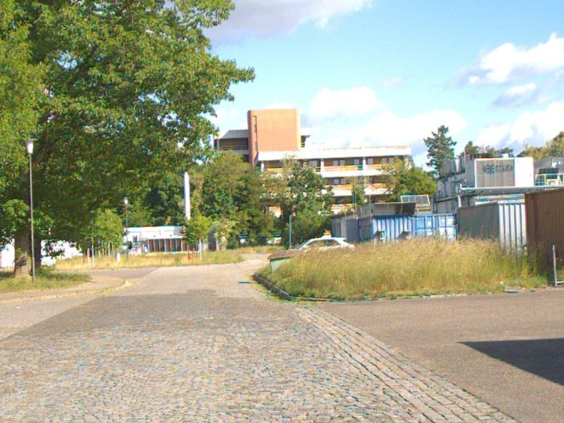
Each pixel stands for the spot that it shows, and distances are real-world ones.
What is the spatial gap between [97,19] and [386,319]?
2497 centimetres

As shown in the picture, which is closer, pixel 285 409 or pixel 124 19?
pixel 285 409

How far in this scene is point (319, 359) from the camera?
46.0 feet

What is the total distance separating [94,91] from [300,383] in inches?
1460

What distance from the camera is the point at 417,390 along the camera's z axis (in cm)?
1077

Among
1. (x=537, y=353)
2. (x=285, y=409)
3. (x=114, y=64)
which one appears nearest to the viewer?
(x=285, y=409)

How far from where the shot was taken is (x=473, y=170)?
202ft

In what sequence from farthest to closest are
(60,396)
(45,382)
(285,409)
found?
(45,382) → (60,396) → (285,409)

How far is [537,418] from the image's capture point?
29.4 ft

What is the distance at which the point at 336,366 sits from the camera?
1316 centimetres

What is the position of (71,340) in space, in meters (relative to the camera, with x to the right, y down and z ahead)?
(-3.51, 2.05, 17.29)

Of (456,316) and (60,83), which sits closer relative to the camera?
(456,316)

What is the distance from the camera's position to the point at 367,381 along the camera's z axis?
38.0 feet

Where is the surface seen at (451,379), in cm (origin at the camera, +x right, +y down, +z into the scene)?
(187, 177, 1173)

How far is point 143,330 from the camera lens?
19417 millimetres

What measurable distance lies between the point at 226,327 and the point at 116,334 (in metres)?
2.08

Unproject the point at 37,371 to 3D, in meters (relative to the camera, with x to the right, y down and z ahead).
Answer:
(-3.09, 1.92, 13.02)

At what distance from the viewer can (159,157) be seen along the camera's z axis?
4503cm

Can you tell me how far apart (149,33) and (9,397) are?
3357 centimetres

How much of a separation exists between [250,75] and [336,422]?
32785 mm

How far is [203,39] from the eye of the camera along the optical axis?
44508 millimetres

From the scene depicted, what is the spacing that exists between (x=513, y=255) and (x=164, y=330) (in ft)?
43.1

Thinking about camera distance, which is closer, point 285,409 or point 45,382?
point 285,409
